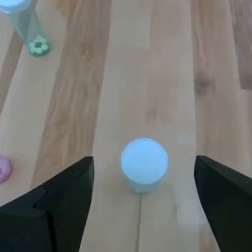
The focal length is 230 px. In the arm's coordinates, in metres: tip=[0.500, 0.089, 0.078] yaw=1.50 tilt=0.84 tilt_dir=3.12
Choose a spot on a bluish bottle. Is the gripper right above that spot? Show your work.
Bluish bottle: at (143, 164)
Going straight down, the gripper lands at: (145, 173)
Gap right in the picture ≈ -0.001 m
Gap up in the picture ≈ 0.005 m
Picture right, in the arm's axes = (cos(yaw), sin(yaw)) = (cos(1.50), sin(1.50)) = (0.071, 0.997)
Picture up, in the arm's axes = (-sin(yaw), cos(yaw)) = (-0.997, 0.071)
Move = gap right × picture right + gap up × picture up = -0.001 × (0.071, 0.997) + 0.005 × (-0.997, 0.071) = (-0.005, -0.001) m
Target = tip + move = (0.500, 0.089) + (-0.005, -0.001) = (0.495, 0.088) m
Length of the move = √((-0.005)² + (-0.001)²) = 0.005 m
Lined up (within 0.02 m)? 0.005 < 0.02, so yes
